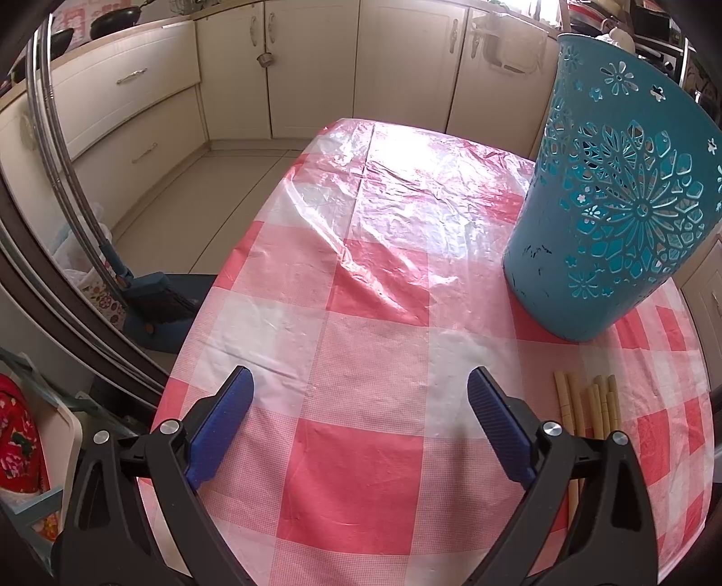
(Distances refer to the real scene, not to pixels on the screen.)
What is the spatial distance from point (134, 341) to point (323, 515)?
2.196 feet

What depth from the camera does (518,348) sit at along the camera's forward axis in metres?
0.136

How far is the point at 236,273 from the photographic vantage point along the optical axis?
0.150 meters

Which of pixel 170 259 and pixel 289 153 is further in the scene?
pixel 289 153

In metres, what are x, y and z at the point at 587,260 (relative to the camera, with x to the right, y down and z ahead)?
(0.111, -0.016, 0.101)

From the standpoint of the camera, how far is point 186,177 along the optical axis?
1.003 m

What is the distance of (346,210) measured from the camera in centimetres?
19.2

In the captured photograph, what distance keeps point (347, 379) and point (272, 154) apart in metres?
1.249

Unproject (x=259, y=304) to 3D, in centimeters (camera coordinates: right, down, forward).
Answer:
(-5.2, 0.6, 14.0)

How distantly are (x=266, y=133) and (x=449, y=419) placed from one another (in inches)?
51.47

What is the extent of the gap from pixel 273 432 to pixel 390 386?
5.6 centimetres

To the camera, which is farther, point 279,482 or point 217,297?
point 217,297

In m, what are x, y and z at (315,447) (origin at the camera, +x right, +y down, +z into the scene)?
(-0.018, 0.064, 0.101)

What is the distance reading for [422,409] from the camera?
0.375 feet

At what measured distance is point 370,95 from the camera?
85.9 cm

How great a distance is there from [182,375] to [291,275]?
8.1 centimetres

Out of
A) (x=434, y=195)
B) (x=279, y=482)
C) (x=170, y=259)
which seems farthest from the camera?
(x=170, y=259)

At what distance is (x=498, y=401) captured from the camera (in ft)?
0.271

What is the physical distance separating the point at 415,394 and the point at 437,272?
78 millimetres

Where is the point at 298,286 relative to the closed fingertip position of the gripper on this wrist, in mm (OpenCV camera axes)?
(-33, -38, 18)

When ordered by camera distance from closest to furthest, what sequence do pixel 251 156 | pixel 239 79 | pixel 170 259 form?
pixel 170 259, pixel 239 79, pixel 251 156

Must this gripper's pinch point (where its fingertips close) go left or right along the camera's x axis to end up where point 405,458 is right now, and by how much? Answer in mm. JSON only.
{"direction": "right", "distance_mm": 20}

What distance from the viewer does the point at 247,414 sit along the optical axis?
105 millimetres

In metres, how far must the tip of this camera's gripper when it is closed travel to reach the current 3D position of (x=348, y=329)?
0.018

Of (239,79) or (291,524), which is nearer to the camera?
(291,524)

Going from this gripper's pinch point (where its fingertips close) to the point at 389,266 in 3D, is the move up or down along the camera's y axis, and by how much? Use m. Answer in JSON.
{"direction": "up", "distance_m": 0.050}

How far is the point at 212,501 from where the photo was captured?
0.078 m
